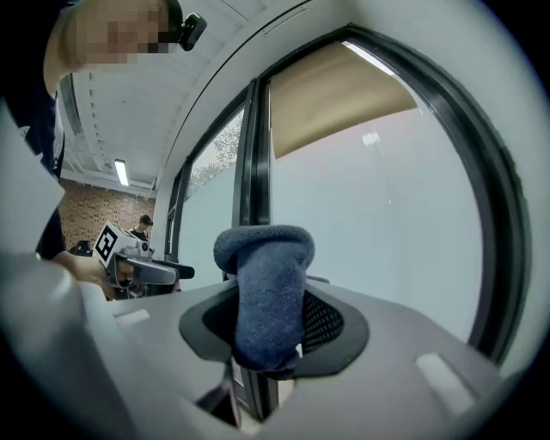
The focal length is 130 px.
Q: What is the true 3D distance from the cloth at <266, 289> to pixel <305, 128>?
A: roughly 56.2 cm
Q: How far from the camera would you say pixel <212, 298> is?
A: roughly 6.4 cm
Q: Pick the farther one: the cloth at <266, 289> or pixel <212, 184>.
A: pixel <212, 184>
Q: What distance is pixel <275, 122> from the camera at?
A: roughly 57.1 cm
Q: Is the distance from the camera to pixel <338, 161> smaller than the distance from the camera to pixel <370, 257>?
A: no
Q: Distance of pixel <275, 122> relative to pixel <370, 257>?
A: roughly 68.9 cm
